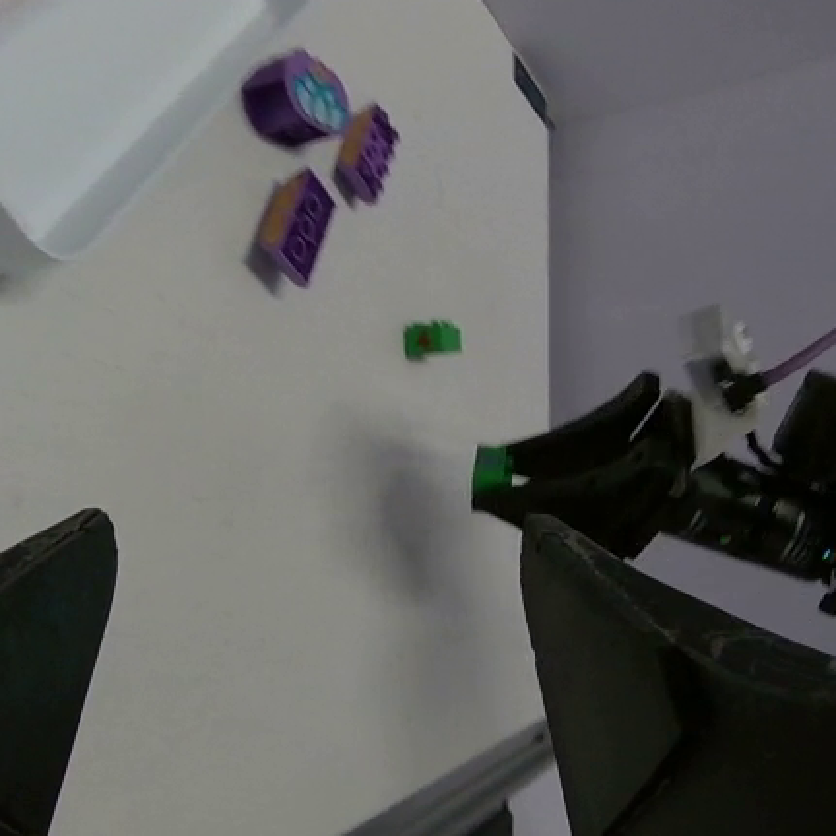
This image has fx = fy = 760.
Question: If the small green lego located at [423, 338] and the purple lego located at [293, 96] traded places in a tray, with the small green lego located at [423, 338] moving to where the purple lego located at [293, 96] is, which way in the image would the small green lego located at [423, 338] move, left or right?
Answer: left

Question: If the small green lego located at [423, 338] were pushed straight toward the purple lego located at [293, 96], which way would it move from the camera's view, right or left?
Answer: left

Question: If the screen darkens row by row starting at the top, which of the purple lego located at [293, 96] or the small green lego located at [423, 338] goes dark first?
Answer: the purple lego

